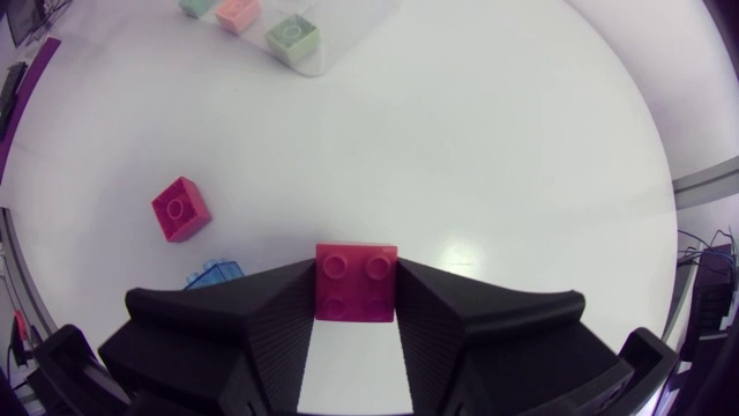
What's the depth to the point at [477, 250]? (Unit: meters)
Approximately 0.175 m
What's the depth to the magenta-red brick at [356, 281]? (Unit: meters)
Approximately 0.093 m
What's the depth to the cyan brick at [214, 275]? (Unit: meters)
Approximately 0.127 m
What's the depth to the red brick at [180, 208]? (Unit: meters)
Approximately 0.146 m
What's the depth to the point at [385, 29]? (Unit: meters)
Approximately 0.207 m
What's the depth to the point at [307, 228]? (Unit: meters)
Approximately 0.167 m
